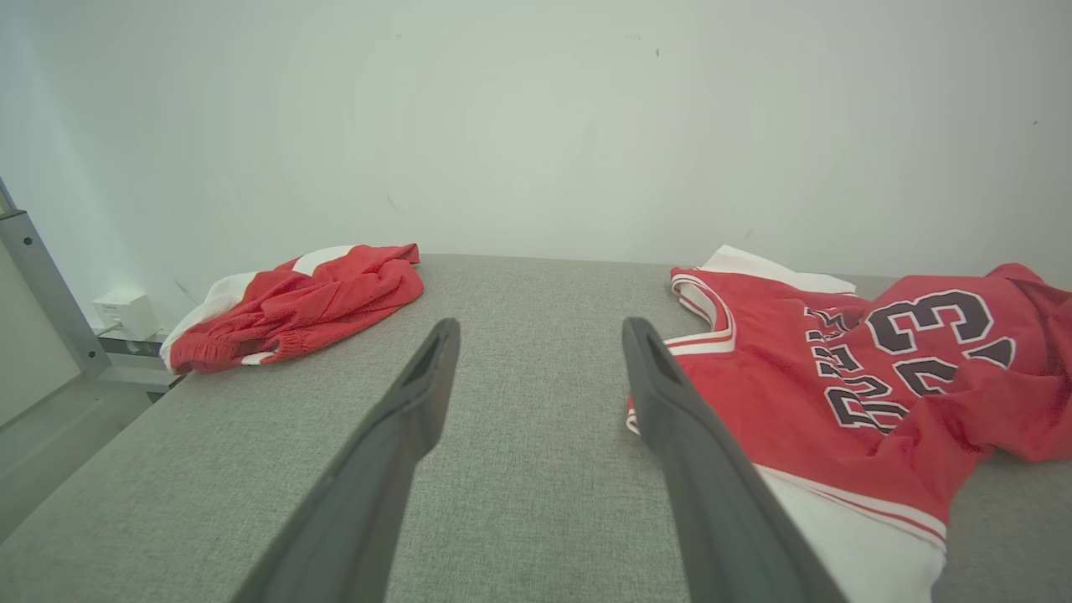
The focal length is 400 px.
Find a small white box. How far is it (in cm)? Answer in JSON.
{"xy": [124, 308], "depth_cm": 72.9}
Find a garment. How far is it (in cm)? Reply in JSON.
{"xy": [277, 312], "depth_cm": 30.5}
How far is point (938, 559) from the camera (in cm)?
17.1
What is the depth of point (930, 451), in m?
0.216
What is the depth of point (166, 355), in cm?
30.6
